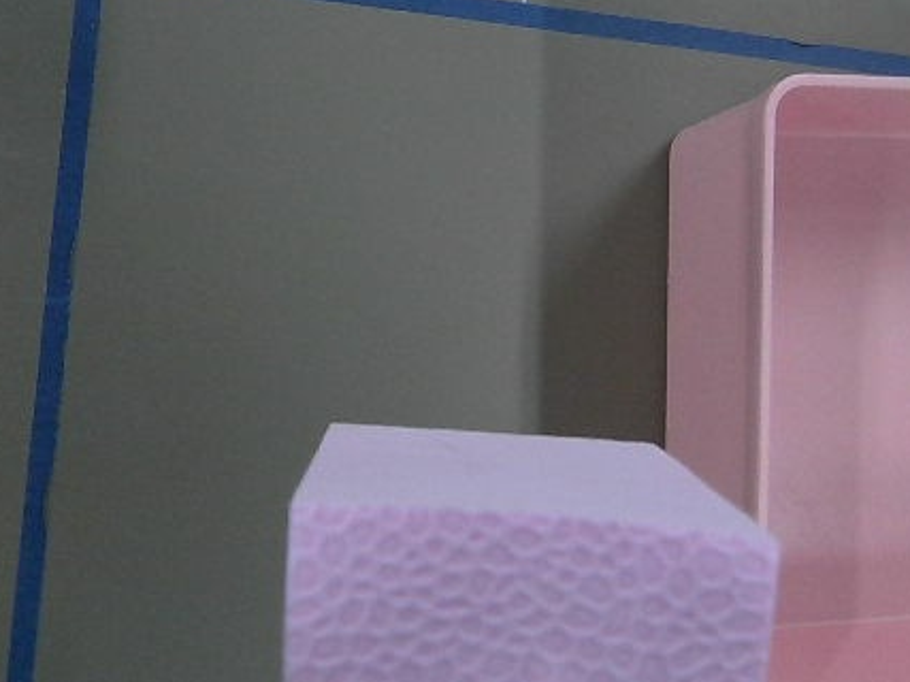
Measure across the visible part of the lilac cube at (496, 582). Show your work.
Physical size ≈ 5.3 cm
Edges: (289, 576), (775, 591)
Apparent size = √((775 - 289)² + (591 - 576)²) = 486 px
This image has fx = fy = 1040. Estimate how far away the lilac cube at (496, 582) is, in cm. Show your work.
Depth = focal length · physical size / apparent size = 1040 · 5.3 / 486 = 11.3 cm
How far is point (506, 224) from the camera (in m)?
0.442
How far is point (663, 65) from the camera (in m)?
0.455
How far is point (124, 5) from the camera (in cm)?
41.5
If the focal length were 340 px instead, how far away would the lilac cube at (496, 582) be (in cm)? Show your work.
Depth = focal length · physical size / apparent size = 340 · 5.3 / 486 = 3.7 cm
